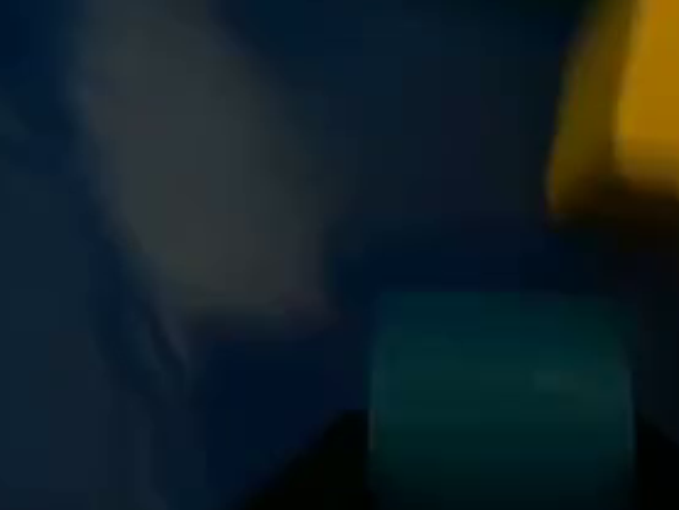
Are the camera and the small teal-blue brick at (493, 422) separated by more than 35 mm?
Yes
How far does point (579, 413) sit from the small teal-blue brick at (493, 422)? Use mm.
~9 mm
How far from the camera would you say point (405, 442) is? Use mm.
~85 mm
